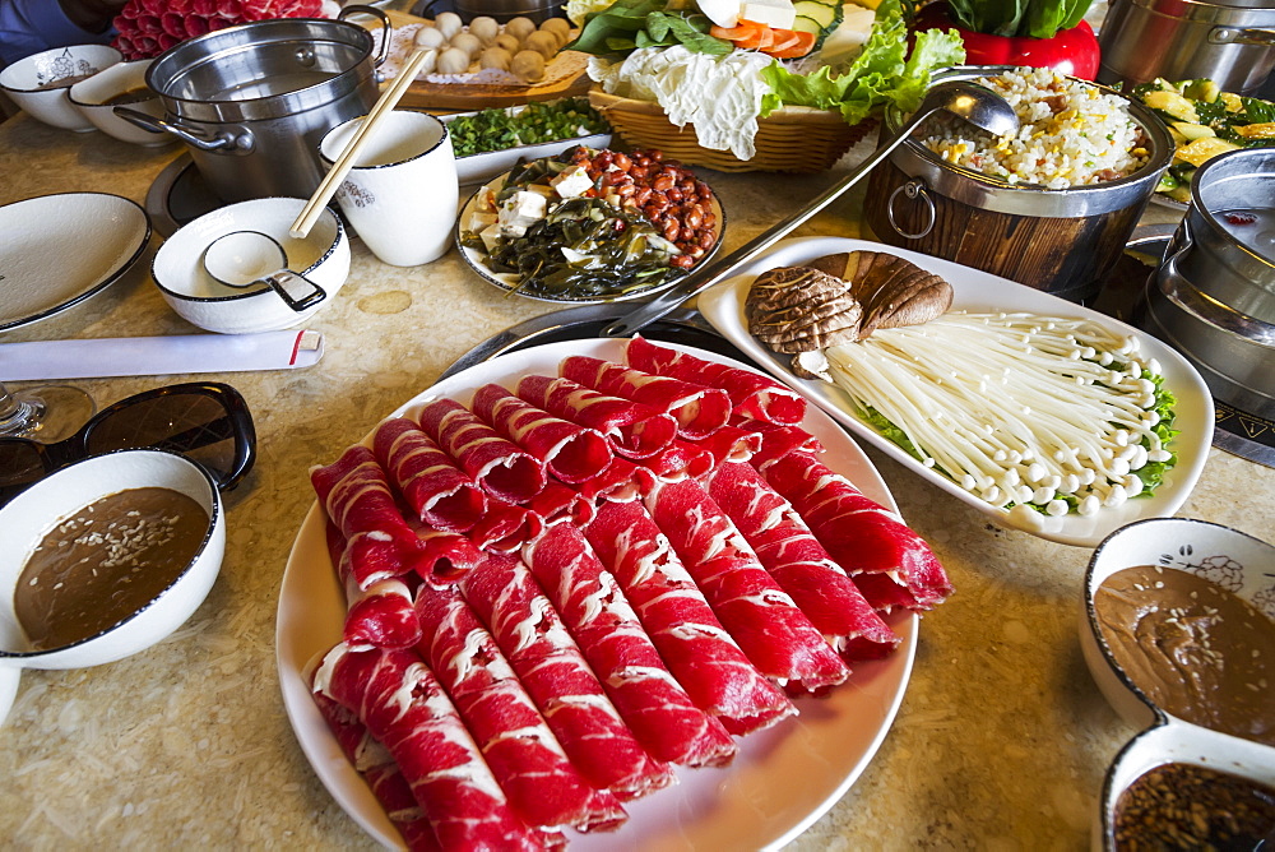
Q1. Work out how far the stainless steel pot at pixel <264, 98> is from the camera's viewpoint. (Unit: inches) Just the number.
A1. 19.9

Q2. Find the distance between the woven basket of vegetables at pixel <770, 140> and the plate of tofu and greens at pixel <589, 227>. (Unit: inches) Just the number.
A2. 6.1

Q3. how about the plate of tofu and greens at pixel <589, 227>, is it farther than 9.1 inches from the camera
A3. yes

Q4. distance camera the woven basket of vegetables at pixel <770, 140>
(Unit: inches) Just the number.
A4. 22.4

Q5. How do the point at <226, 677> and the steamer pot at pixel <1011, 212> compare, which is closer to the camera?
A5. point at <226, 677>

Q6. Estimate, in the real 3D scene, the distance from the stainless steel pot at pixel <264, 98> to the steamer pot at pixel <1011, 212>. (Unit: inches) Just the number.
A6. 17.5

